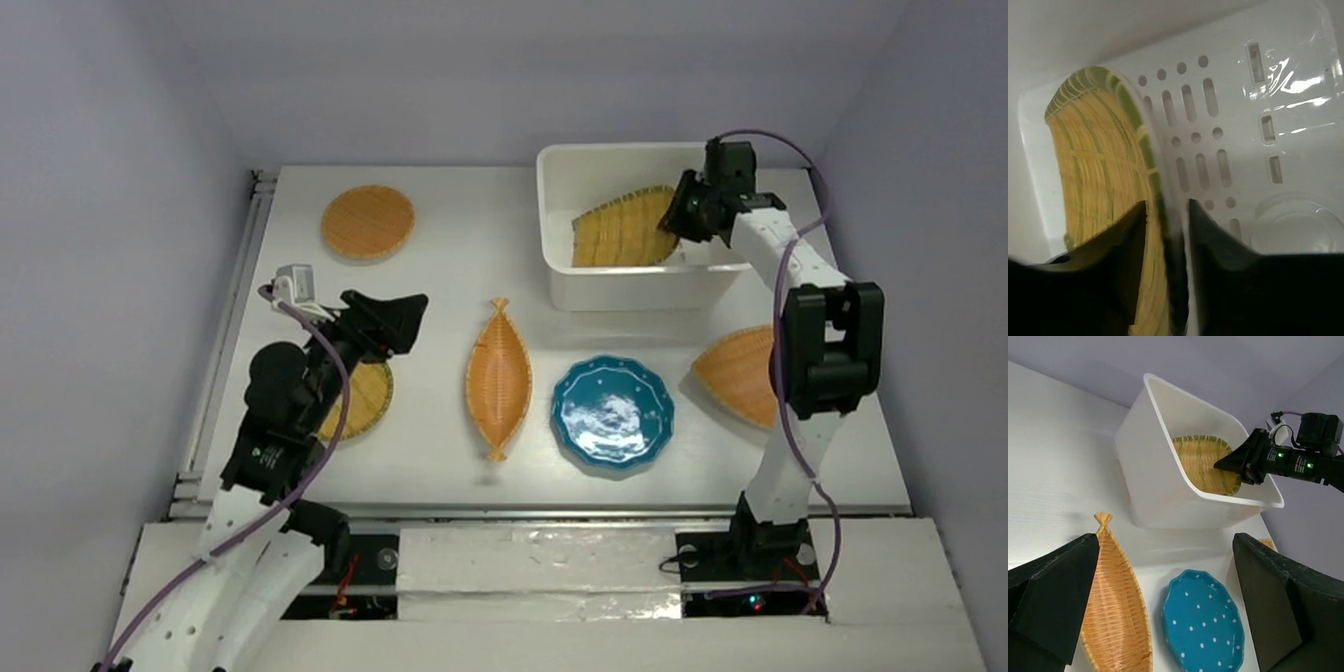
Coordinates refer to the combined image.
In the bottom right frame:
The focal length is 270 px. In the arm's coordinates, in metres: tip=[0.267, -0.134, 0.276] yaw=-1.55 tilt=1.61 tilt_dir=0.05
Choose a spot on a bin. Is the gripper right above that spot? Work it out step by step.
Bin: pixel (1159, 483)
Going straight down, the gripper lands at: (1021, 646)
Gap right in the image ≈ 0.101 m
Gap up in the image ≈ 0.238 m
Image right, in the arm's axes = (cos(yaw), sin(yaw)) = (cos(-1.55), sin(-1.55)) = (0.021, -1.000)
Image up, in the arm's axes = (-sin(yaw), cos(yaw)) = (1.000, 0.021)
Move = gap right * image right + gap up * image up = 0.101 * (0.021, -1.000) + 0.238 * (1.000, 0.021) = (0.240, -0.096) m
New position = tip + move = (0.267, -0.134) + (0.240, -0.096) = (0.507, -0.230) m
Length of the move = sqrt(0.240^2 + (-0.096)^2) = 0.258 m
Lined up (within 0.02 m)? 0.258 >= 0.02, so no
